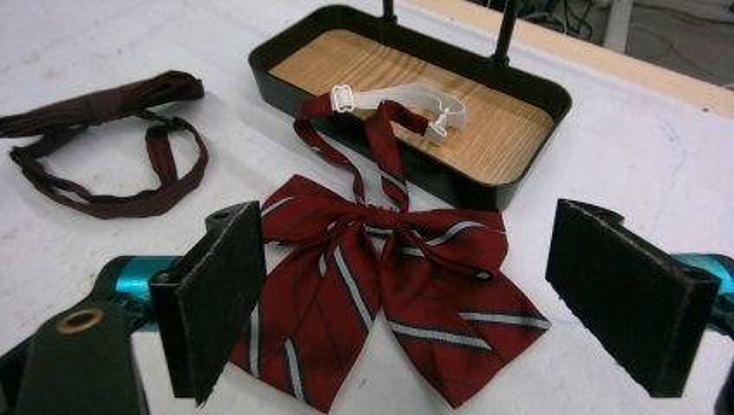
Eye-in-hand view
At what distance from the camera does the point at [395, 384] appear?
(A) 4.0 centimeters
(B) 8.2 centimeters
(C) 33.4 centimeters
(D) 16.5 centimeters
D
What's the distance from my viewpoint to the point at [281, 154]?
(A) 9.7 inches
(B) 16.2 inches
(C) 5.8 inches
A
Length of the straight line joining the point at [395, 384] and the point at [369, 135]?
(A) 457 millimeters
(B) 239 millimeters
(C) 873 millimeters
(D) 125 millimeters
D
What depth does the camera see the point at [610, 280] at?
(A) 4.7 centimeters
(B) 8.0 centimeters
B
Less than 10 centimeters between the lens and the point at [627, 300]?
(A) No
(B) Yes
B
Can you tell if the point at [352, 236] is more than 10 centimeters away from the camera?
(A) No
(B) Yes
B
